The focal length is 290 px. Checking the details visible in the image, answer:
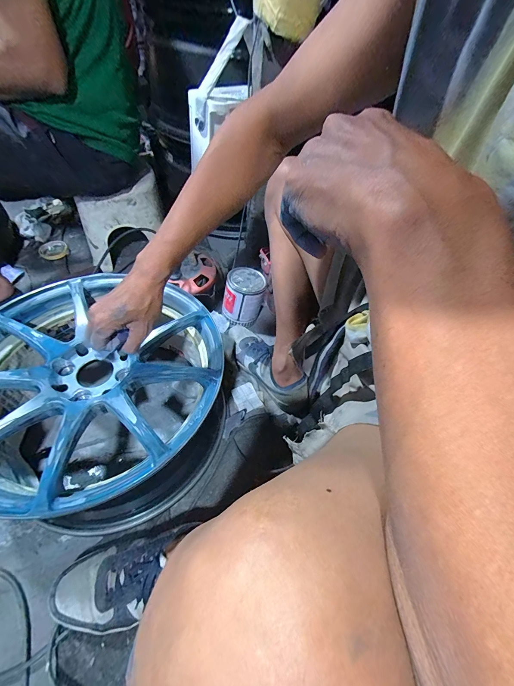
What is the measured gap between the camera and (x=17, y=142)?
1.761 ft

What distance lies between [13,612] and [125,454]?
24.6 centimetres

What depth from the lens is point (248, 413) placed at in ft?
2.08

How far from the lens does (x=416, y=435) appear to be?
9.3cm

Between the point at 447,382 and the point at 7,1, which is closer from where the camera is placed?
the point at 447,382

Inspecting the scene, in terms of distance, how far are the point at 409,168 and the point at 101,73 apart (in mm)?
753

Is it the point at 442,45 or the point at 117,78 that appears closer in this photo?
the point at 442,45

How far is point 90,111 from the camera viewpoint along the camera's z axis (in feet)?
1.92

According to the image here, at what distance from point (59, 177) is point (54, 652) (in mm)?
826

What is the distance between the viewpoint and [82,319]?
0.53 m

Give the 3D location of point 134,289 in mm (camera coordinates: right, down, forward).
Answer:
(-163, -71, 379)

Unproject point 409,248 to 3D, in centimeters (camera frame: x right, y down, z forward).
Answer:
(5.6, -3.5, 10.5)

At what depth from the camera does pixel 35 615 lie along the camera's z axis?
0.42 meters

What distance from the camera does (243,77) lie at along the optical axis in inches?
24.07

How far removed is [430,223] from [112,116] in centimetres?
77.3

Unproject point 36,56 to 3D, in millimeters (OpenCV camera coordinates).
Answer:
(-385, -501, 501)

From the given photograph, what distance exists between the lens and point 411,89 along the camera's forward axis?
0.716ft

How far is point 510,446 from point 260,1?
2.324 ft

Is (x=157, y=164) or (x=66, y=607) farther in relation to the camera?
(x=157, y=164)

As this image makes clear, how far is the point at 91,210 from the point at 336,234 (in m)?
0.81

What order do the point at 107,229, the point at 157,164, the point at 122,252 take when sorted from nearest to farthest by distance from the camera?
the point at 107,229
the point at 122,252
the point at 157,164

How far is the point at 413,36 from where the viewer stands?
197mm

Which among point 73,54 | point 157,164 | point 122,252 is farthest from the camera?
point 157,164
